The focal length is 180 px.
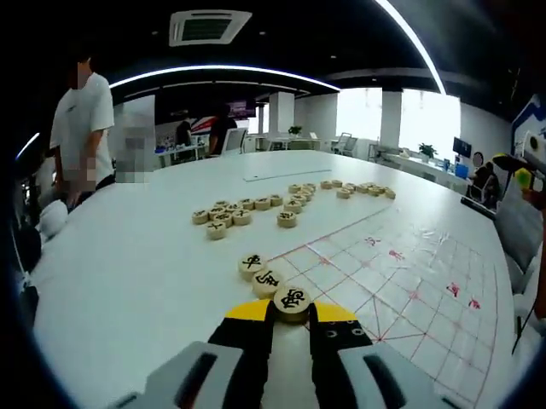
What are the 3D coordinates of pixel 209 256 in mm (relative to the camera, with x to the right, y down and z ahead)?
(-80, 39, 176)

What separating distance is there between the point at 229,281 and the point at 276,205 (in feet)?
0.562

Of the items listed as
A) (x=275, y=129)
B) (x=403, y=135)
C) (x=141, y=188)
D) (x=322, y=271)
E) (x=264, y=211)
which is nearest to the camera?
(x=322, y=271)

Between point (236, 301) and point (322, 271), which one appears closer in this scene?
point (236, 301)

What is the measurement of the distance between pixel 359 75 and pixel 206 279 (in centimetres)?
506.2

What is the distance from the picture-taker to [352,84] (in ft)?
13.040

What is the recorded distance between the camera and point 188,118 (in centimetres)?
432.2

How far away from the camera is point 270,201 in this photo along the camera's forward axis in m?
0.293

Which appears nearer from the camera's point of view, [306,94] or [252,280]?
[252,280]

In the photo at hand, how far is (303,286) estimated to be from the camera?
0.145 metres

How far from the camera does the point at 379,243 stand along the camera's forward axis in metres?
0.202

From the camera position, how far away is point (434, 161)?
2.137 metres

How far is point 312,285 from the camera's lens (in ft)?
0.476

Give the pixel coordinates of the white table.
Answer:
(128, 256)

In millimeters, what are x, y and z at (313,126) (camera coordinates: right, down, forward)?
(1007, -3307, 5759)

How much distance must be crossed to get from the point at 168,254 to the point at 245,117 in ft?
10.699

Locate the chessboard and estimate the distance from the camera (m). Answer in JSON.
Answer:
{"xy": [401, 277], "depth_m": 0.146}

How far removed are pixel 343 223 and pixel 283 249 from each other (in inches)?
4.01

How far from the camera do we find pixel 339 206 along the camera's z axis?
0.299 m
